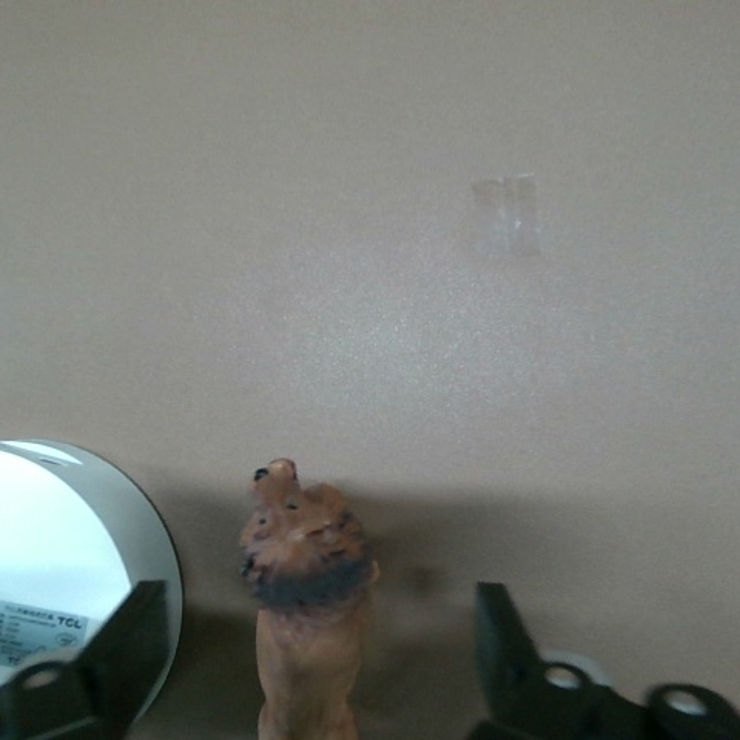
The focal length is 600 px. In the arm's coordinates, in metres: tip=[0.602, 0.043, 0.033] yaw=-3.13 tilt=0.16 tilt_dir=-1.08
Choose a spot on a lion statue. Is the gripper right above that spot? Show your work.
Lion statue: pixel (310, 618)
Where the gripper would land: (321, 602)
Error right in the image: about 0.000 m
Error up in the image: about 0.003 m
Image right, in the arm's axes = (cos(yaw), sin(yaw)) = (cos(-3.13), sin(-3.13)) = (-1.000, -0.012)
Image up, in the arm's axes = (-sin(yaw), cos(yaw)) = (0.012, -1.000)
Move = error right * image right + error up * image up = 0.000 * (-1.000, -0.012) + 0.003 * (0.012, -1.000) = (0.000, -0.003) m
Target = tip + move = (0.602, 0.043) + (0.000, -0.003) = (0.602, 0.040) m
Length of the move = sqrt(0.000^2 + (-0.003)^2) = 0.003 m
Lined up (within 0.02 m)? 0.003 < 0.02, so yes
